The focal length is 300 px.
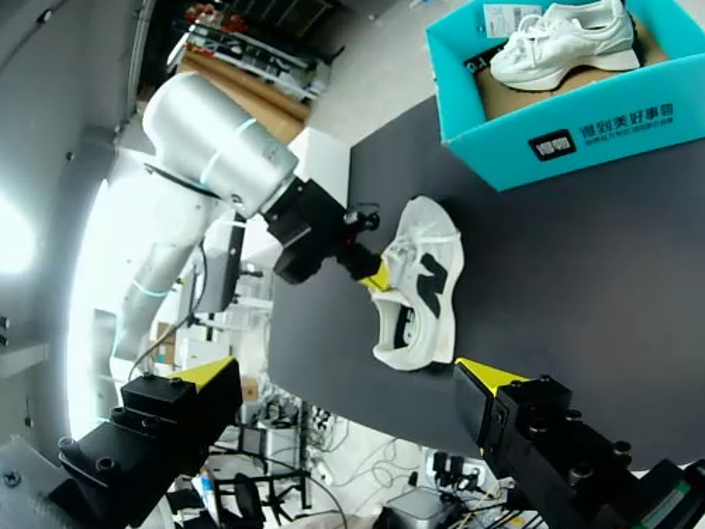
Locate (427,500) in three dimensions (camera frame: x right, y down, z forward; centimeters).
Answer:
(30.7, 95.9, 90.3)

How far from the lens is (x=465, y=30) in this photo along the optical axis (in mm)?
380

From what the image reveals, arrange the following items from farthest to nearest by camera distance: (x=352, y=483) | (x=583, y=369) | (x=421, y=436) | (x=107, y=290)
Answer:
(x=107, y=290) → (x=352, y=483) → (x=421, y=436) → (x=583, y=369)

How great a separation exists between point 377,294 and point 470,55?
485mm

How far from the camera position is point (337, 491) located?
5.121ft

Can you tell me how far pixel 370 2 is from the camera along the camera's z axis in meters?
2.394

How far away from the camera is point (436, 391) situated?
44.4 cm

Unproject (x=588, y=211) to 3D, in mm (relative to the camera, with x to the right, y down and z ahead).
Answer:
(319, -68, 303)

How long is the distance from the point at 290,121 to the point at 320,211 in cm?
333.1

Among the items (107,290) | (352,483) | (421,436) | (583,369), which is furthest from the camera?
(107,290)

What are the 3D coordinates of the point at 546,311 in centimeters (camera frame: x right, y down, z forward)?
(26.0, 6.4, 33.5)

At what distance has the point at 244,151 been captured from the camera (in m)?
0.282

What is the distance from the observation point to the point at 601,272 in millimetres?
280

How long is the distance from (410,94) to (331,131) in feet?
3.300

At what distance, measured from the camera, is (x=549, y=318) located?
32.9cm

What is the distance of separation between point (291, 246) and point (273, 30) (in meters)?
4.218

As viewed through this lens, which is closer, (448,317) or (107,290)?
(448,317)

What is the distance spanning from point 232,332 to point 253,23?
4.092 metres

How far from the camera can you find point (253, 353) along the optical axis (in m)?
3.034

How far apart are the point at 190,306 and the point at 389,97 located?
100.33 inches

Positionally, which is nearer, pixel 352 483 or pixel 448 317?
pixel 448 317

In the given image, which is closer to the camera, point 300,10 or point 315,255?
point 315,255

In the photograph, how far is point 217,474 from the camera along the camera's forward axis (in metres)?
1.936
